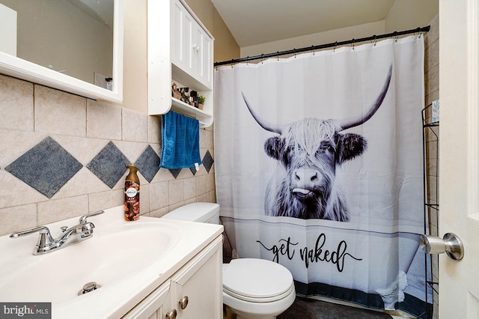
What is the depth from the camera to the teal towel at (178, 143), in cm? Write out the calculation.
Opposite edges: (172, 110), (172, 169)
Physical size parallel to the image plane ≈ 35.1 cm
Size in the image = 169 − 110 = 59 px
Focal length ≈ 200 px
Distance = focal length × physical size / size in the image = 200 × 35.1 / 59 = 119.0 cm
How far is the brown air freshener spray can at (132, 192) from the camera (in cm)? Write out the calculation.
Opposite edges: (131, 164), (131, 221)
Physical size parallel to the image plane ≈ 25.6 cm
Size in the image = 221 − 164 = 57 px
Distance = focal length × physical size / size in the image = 200 × 25.6 / 57 = 89.8 cm
